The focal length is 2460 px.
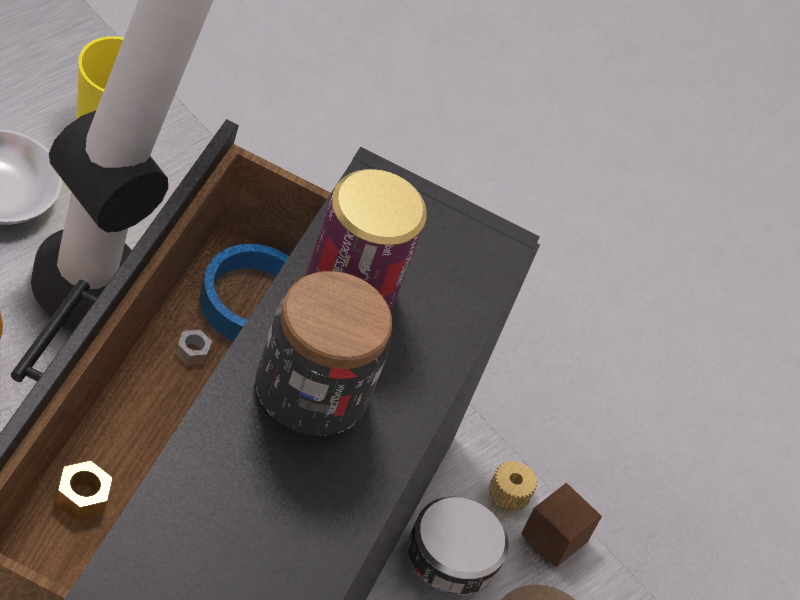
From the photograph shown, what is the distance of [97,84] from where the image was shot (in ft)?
7.752

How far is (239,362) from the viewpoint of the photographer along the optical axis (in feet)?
6.202

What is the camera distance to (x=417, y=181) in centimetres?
204.7

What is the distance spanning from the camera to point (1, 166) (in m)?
2.328

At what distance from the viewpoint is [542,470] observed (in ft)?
10.162

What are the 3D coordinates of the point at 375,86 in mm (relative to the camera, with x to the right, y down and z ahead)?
(-34, -298, 3437)

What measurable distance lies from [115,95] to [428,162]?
134.8 centimetres

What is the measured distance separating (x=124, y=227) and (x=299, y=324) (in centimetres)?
39.7

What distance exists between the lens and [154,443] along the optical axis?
6.533 ft

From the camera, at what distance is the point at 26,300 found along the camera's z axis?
2.245 metres

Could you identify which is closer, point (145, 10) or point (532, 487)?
point (145, 10)

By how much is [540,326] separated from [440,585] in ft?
3.684

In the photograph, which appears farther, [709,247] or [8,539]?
[709,247]

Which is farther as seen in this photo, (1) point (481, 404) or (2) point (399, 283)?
(1) point (481, 404)

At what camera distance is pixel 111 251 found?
2.192 m

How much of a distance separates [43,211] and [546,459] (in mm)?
1019

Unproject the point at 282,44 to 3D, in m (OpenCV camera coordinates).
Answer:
(-0.164, -0.357, 3.444)
